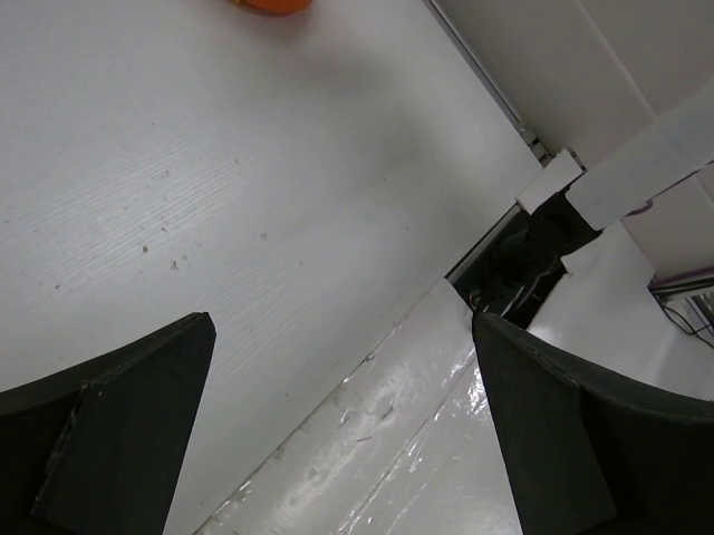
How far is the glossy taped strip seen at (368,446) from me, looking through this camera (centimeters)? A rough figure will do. 42 centimeters
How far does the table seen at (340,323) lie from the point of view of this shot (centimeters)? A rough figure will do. 44 centimeters
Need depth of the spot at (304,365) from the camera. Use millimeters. 413 millimeters
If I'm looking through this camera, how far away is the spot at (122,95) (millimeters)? 403 millimeters
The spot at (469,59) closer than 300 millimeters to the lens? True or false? false
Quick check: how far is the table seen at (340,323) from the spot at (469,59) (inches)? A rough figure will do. 20 inches
